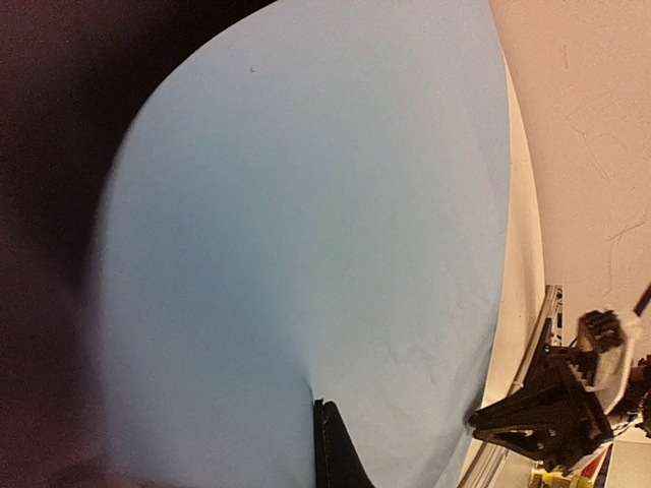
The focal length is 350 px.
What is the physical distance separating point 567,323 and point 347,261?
0.71m

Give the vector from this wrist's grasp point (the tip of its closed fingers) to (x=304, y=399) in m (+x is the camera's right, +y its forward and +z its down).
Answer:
(-0.006, 0.054, 0.022)

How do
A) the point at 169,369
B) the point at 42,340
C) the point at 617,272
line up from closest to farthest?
the point at 42,340, the point at 169,369, the point at 617,272

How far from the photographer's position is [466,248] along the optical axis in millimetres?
281

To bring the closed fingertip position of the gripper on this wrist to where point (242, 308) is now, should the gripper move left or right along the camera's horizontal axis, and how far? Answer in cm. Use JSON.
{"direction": "left", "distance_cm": 3.0}

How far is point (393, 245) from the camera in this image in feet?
0.66

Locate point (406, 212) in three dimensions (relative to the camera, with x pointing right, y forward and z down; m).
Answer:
(0.057, 0.214, -0.016)

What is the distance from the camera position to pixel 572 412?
0.19 metres

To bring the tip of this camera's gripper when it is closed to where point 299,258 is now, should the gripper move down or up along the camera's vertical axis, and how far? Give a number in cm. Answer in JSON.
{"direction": "up", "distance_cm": 4.3}

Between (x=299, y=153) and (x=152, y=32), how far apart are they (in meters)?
0.09

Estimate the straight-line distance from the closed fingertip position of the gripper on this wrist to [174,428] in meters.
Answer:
0.06

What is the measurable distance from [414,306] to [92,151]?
196 millimetres

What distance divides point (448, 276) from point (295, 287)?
0.489 ft

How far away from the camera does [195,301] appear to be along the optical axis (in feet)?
0.39

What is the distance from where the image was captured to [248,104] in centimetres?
13.8

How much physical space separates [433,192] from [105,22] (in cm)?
22.5

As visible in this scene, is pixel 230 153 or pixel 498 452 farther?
pixel 498 452

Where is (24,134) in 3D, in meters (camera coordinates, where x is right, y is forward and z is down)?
(-0.094, 0.081, -0.033)

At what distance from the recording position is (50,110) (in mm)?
87

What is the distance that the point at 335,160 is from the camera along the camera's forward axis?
17.1cm

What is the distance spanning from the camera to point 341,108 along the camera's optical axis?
17.7cm

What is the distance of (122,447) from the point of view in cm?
9.7

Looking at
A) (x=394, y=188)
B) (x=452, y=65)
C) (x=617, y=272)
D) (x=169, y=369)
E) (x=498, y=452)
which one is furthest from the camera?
(x=617, y=272)

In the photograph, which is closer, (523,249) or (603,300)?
(523,249)

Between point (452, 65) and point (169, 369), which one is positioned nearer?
point (169, 369)

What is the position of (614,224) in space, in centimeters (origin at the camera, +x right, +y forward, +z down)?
(55.5, 48.0, -2.5)

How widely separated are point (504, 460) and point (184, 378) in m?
0.49
